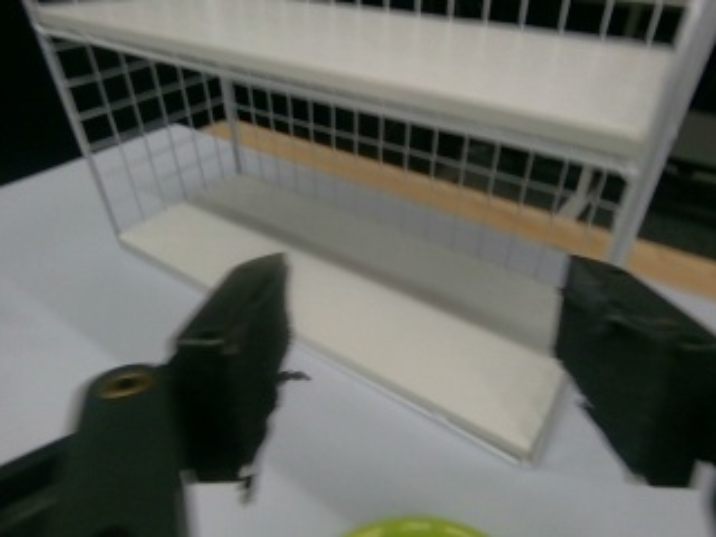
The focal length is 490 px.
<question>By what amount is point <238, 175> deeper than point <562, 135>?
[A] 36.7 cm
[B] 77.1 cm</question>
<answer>A</answer>
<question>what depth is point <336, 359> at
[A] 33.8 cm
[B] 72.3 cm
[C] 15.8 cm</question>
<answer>A</answer>
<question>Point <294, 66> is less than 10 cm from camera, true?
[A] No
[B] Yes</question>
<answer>A</answer>
